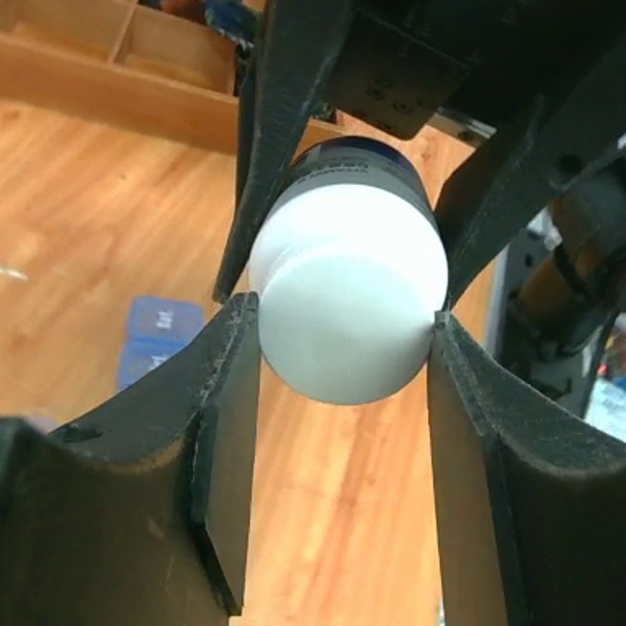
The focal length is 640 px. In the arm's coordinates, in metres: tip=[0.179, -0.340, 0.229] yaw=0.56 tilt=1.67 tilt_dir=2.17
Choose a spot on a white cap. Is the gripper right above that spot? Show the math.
White cap: pixel (345, 259)
Going straight down, the gripper lands at: (355, 318)
Gap right in the image ≈ -0.009 m
Gap up in the image ≈ -0.004 m
Image right, in the arm's axes = (cos(yaw), sin(yaw)) = (cos(0.56), sin(0.56)) = (0.847, 0.531)
Image up, in the arm's axes = (-sin(yaw), cos(yaw)) = (-0.531, 0.847)
Move = gap right × image right + gap up × image up = -0.009 × (0.847, 0.531) + (-0.004) × (-0.531, 0.847) = (-0.005, -0.008) m
New position = tip + move = (0.179, -0.340) + (-0.005, -0.008) = (0.174, -0.348) m
Distance to move = √((-0.005)² + (-0.008)²) = 0.009 m
Lined up (within 0.02 m)? 0.009 < 0.02, so yes
